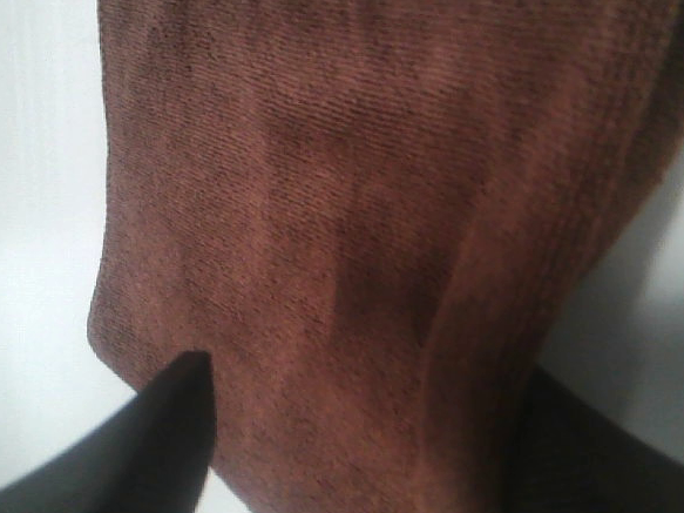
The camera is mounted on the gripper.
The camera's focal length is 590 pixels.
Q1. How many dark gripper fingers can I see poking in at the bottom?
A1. Two

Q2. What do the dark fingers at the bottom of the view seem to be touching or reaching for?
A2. Reddish-brown fabric

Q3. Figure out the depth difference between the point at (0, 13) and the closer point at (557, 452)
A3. 13.7 centimeters

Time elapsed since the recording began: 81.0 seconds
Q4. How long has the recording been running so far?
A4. The recording has been running for 81.0 seconds.

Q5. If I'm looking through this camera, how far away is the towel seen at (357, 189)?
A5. 11.9 centimeters

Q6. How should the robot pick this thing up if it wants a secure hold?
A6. Pinch a fold of it

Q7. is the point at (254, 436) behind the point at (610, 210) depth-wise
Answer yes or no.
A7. yes

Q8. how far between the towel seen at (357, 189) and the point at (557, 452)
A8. 6.0 centimeters

